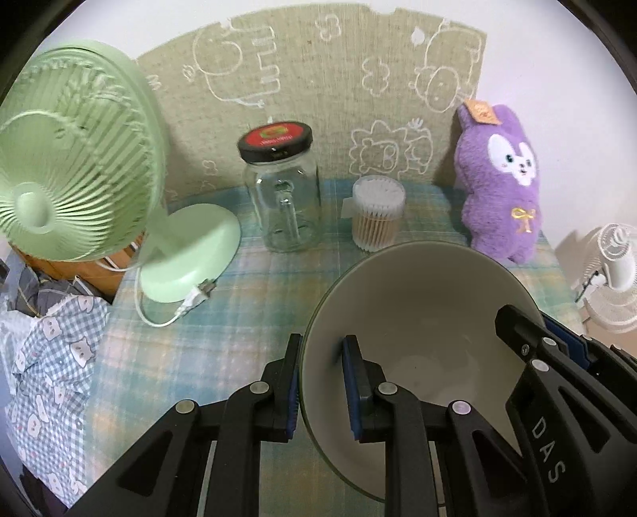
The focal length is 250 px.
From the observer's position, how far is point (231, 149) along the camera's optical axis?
1.020 ft

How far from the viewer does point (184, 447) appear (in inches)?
1.84

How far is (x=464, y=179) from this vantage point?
258 mm

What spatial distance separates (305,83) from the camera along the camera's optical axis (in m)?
0.23

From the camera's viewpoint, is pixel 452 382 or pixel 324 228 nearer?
pixel 452 382

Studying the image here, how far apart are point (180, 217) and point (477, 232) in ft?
1.37

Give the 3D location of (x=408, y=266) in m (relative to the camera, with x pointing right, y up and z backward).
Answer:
(0.046, 0.006, -0.122)

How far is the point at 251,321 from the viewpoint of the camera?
0.816 ft

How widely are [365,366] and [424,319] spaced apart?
6.2cm

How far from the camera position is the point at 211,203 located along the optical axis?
357mm

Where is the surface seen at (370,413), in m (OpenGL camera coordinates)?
(0.017, -0.045, -0.071)

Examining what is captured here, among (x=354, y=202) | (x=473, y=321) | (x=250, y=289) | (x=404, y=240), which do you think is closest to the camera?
(x=473, y=321)

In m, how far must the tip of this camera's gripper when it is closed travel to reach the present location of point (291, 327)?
0.12

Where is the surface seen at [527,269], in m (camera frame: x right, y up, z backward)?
(0.296, 0.012, -0.258)

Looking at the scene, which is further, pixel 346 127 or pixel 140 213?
pixel 346 127

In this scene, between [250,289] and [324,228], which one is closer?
[250,289]

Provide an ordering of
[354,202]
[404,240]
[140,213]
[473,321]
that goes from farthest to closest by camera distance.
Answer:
1. [404,240]
2. [354,202]
3. [140,213]
4. [473,321]

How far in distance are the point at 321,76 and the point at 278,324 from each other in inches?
11.73

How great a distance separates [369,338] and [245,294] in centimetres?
17.9

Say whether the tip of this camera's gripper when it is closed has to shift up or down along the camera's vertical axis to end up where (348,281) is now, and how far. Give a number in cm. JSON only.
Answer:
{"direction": "up", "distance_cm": 3.3}

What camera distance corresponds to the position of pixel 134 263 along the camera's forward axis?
31.0cm

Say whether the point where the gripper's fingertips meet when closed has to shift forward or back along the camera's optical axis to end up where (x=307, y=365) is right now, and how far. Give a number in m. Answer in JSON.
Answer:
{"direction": "back", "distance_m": 0.038}

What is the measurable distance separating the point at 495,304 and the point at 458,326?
0.093 ft

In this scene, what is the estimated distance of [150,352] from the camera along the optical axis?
23.0 cm

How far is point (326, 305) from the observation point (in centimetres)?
10.6

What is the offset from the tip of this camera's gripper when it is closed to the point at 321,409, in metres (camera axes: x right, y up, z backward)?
(0.001, -0.019, 0.041)

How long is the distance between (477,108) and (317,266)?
0.29 metres
